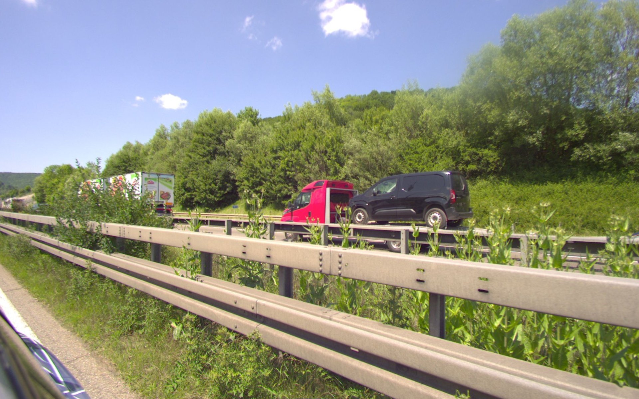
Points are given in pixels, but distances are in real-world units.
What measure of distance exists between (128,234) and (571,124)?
26.1 metres

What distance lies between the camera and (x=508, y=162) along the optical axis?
2305 centimetres

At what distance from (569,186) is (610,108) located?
4.52m

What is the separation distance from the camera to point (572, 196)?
18.9 metres

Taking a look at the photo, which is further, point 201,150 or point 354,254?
point 201,150

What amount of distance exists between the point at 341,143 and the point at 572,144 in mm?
16849

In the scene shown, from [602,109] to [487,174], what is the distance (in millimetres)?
7460

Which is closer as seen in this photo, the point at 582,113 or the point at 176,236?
the point at 176,236

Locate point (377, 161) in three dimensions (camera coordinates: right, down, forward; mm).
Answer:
(5362, -3022, 28039)

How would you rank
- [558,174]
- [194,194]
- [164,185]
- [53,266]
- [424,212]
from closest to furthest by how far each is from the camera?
[53,266] → [424,212] → [558,174] → [164,185] → [194,194]

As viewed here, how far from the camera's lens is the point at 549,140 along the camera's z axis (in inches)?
892

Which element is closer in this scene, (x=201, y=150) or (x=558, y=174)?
(x=558, y=174)

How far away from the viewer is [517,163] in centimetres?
2350

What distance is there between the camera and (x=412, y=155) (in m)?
27.8

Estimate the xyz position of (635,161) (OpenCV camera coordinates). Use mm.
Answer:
(17929, -1997, 18549)

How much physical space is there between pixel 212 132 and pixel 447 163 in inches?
1281

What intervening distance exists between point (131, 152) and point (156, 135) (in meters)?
20.3

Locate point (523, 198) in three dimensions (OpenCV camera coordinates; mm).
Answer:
(1337, 1, 2125)

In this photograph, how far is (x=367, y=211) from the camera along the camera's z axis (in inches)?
487

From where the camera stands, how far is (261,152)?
1563 inches

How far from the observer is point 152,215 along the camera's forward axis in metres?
6.75

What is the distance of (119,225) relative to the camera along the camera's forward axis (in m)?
4.93

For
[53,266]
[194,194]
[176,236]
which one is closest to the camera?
[53,266]
